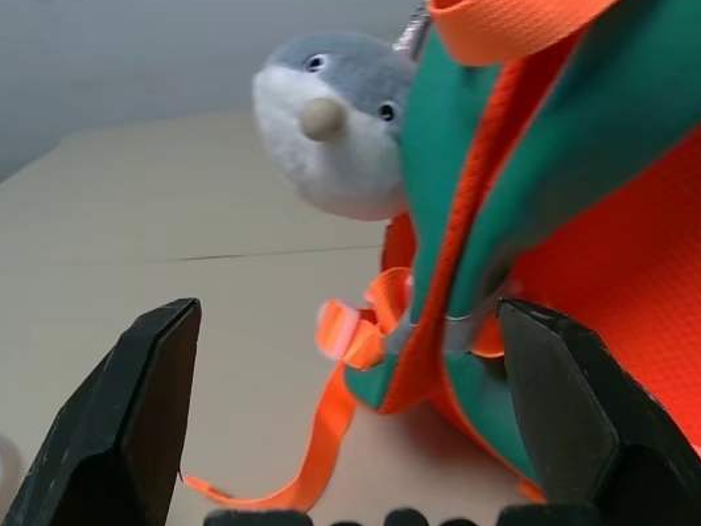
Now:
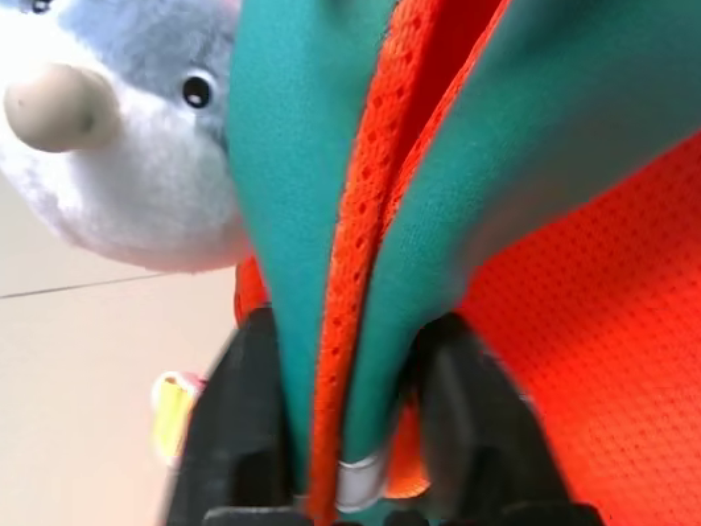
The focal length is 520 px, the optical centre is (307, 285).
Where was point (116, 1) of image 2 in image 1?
[351, 66]
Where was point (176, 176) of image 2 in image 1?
[372, 156]
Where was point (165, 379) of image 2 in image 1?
[328, 303]
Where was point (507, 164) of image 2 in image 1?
[544, 150]
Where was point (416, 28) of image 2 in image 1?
[506, 91]
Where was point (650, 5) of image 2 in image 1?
[609, 83]
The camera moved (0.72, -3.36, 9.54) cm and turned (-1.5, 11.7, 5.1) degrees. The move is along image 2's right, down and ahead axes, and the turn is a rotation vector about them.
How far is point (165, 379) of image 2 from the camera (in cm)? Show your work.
Match in image 1: (328, 303)
Lens distortion: small
Corrected for the turn = (328, 303) rotated by (1.5, -11.7, -5.1) degrees = (222, 292)
Parallax in y = 292 − 379 = -87 px
Pixels from centre = 292 − 285 = 7 px
Depth = (focal length × move down − pixels from centre × move ahead) ÷ parallax = (520 × (-3.36) − 7 × 9.54) ÷ (-87) = (-1747.2 − 66.78) ÷ (-87) = -1813.98 ÷ (-87) = 20.9 cm
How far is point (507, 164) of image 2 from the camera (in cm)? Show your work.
Match in image 1: (544, 150)
Lens distortion: small
Corrected for the turn = (544, 150) rotated by (1.5, -11.7, -5.1) degrees = (414, 130)
Parallax in x = 414 − 507 = -93 px
Pixels from centre = 414 − 307 = 107 px
Depth = (focal length × move right − pixels from centre × move ahead) ÷ parallax = (520 × 0.72 − 107 × 9.54) ÷ (-93) = (374.4 − 1020.78) ÷ (-93) = -646.38 ÷ (-93) = 7.0 cm
